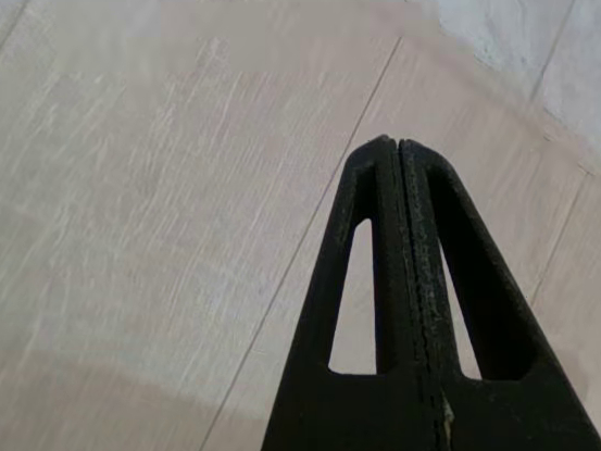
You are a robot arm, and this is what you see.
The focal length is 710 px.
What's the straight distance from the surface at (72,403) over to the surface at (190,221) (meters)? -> About 0.097 m apart.
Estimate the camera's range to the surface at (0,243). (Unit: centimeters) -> I'd estimate 30.4 cm.
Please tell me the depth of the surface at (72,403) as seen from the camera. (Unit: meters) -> 0.323 m, roughly.
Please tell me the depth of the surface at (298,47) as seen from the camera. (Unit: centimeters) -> Approximately 35.2 cm.
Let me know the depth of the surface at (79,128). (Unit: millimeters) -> About 314 mm.
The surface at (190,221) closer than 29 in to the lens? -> yep
